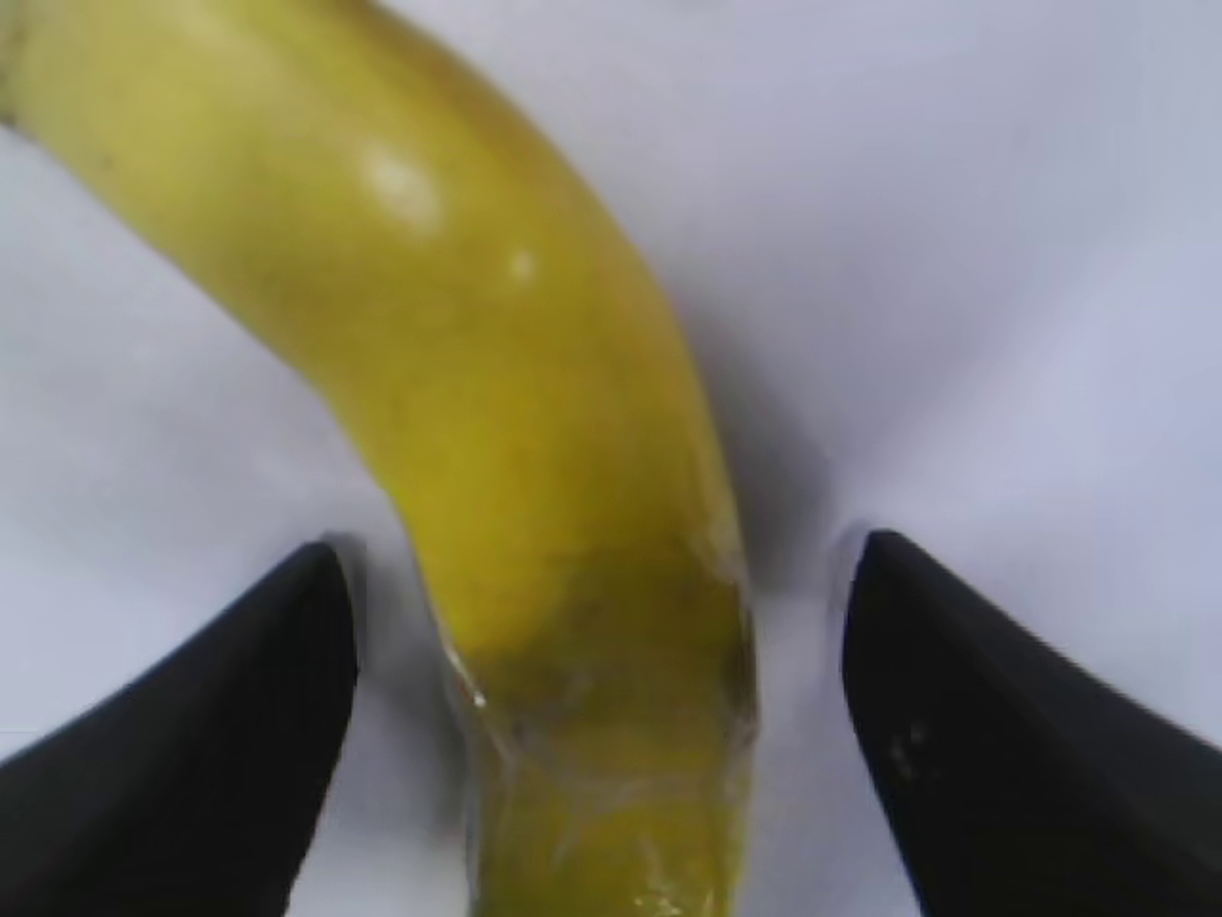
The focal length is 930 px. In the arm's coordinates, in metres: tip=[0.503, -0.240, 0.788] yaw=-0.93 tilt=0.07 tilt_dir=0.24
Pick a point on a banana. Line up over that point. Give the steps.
Banana: pixel (518, 440)
Spot straight below the gripper: (606, 620)
Error right in the image ≈ -0.010 m
Error up in the image ≈ 0.031 m
Image right, in the arm's axes = (cos(yaw), sin(yaw)) = (cos(-0.93), sin(-0.93)) = (0.598, -0.802)
Image up, in the arm's axes = (-sin(yaw), cos(yaw)) = (0.802, 0.598)
Move = error right × image right + error up × image up = -0.010 × (0.598, -0.802) + 0.031 × (0.802, 0.598) = (0.019, 0.027) m
Goal = tip + move = (0.503, -0.240) + (0.019, 0.027) = (0.522, -0.213) m
Length of the move = √(0.019² + 0.027²) = 0.033 m
Lined up already (within 0.02 m)? 0.033 ≥ 0.02, so no
